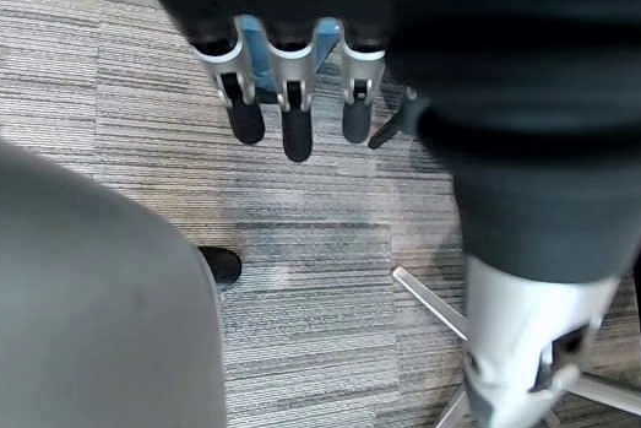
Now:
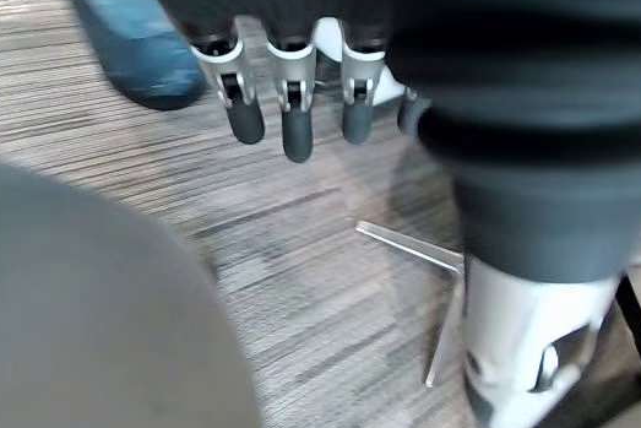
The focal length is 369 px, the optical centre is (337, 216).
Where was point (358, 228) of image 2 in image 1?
[394, 273]
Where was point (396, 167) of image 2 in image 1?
[453, 225]
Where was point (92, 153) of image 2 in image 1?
[171, 117]
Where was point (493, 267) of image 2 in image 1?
on the gripper
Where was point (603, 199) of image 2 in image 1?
on the gripper
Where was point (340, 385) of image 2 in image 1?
[318, 426]
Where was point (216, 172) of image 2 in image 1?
[275, 171]
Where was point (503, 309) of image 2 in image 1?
on the gripper
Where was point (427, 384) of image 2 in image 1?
out of view
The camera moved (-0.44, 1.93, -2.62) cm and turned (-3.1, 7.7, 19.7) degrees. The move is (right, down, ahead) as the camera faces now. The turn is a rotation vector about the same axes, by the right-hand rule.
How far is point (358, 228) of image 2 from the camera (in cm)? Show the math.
In image 1: (394, 273)
Lens distortion: small
Corrected for the turn = (394, 273) rotated by (3.1, -7.7, -19.7) degrees = (357, 239)
Disparity in y = 239 - 228 = 11 px
Pixels from centre = 239 - 216 = 23 px
Depth = (focal length * move down - pixels from centre * move ahead) / disparity = (369 * 1.93 - 23 * (-2.62)) / 11 = (712.17 - (-60.26)) / 11 = 772.43 / 11 = 70.2 cm
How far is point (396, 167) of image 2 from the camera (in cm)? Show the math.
In image 1: (453, 225)
Lens distortion: small
Corrected for the turn = (453, 225) rotated by (3.1, -7.7, -19.7) degrees = (395, 175)
Disparity in y = 175 - 167 = 8 px, too small to triangulate
Depth ~ 77.4 cm
